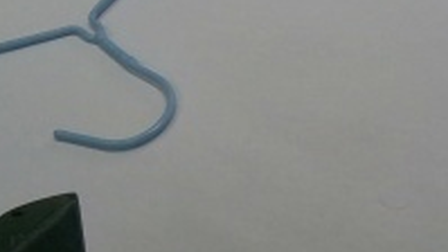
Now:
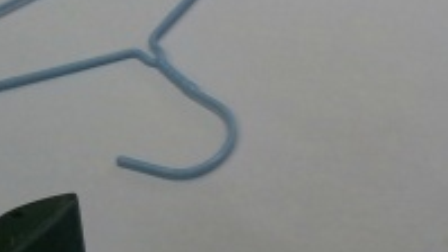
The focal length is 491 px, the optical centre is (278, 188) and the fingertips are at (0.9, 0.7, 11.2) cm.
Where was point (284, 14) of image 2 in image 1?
out of view
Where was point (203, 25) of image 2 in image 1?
[145, 2]
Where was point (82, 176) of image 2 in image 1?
[18, 151]
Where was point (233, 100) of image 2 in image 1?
[173, 73]
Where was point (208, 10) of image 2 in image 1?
out of view
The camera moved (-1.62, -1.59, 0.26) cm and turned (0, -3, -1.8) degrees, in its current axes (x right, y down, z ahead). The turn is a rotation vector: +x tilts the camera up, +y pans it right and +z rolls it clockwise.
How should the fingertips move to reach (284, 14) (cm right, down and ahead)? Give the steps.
Match in image 1: out of view, so can't triangulate
Depth by eye: about 29.5 cm
Right of the camera = (x - centre x) * depth / focal length = (284 - 278) * 29.5 / 491 = 0.4 cm
Down from the camera = (y - centre y) * depth / focal length = (14 - 188) * 29.5 / 491 = -10.5 cm
From the fingertips = (right, down, depth) - fingertips = (0.4, -10.5, 29.5) - (0.9, 0.7, 11.2) = (-0.5, -11.2, 18.3) cm
Would closing now pinch that exact spot? no
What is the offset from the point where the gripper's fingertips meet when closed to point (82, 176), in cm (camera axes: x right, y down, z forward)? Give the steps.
Match in image 1: (18, 151)
Lens distortion: small
With the camera's turn undone = (18, 151) rotated by (0, 3, 1.8) degrees = (51, 144)
Shift in y = 144 - 176 = -32 px
Pixels from centre = 144 - 188 = -44 px
Depth = (focal length * move down - pixels from centre * move ahead) / shift = (491 * (-1.59) - (-44) * 0.26) / (-32) = (-780.69 - (-11.44)) / (-32) = -769.25 / (-32) = 24.0 cm
Right of the camera = (x - centre x) * depth / focal length = (82 - 278) * 24.0 / 491 = -9.6 cm
Down from the camera = (y - centre y) * depth / focal length = (176 - 188) * 24.0 / 491 = -0.6 cm
From the fingertips = (right, down, depth) - fingertips = (-9.6, -0.6, 24.0) - (0.9, 0.7, 11.2) = (-10.5, -1.3, 12.8) cm
Would closing now pinch that exact spot? no
